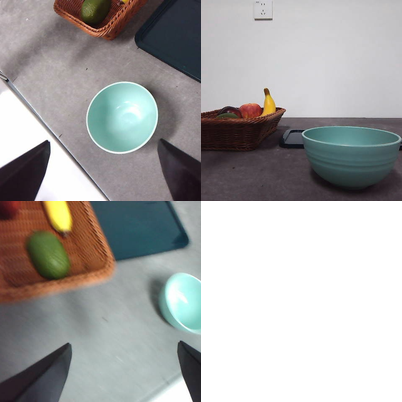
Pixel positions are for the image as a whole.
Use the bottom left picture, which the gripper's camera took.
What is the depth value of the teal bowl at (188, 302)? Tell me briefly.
Roughly 43.8 cm from the viewpoint.
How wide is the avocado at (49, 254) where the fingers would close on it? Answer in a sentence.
I'd say 5.2 cm.
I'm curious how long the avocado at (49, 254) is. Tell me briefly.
7.9 cm end to end.
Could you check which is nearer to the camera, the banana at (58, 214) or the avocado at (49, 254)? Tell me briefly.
The avocado.
